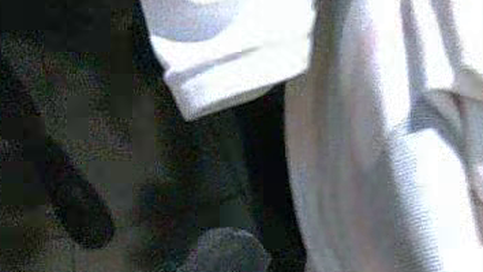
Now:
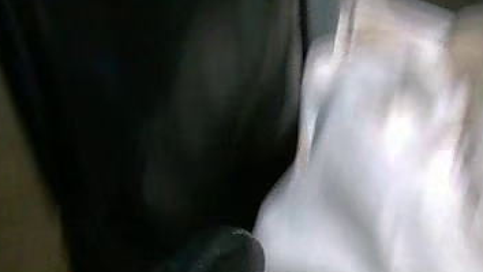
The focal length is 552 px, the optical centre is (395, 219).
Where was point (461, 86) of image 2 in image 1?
out of view
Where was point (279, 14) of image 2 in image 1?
out of view
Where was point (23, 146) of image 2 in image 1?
out of view
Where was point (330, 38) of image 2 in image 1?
out of view
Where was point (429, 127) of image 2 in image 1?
out of view
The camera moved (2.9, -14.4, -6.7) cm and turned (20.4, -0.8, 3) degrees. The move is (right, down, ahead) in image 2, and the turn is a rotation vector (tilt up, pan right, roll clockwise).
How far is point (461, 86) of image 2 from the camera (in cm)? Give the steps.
In image 1: out of view, so can't triangulate
Depth: about 28.0 cm
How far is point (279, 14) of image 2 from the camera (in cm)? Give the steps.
In image 1: out of view, so can't triangulate
Depth: about 26.8 cm
